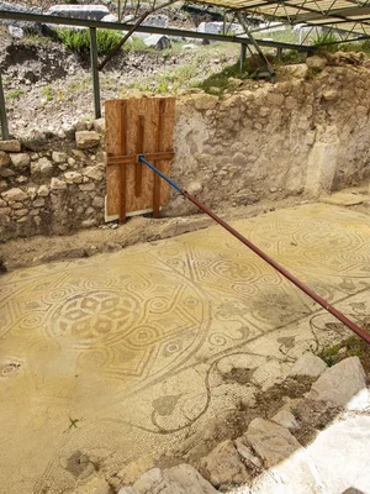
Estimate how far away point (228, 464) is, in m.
1.99
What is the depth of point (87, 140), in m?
5.38
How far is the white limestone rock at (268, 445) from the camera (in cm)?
203.3
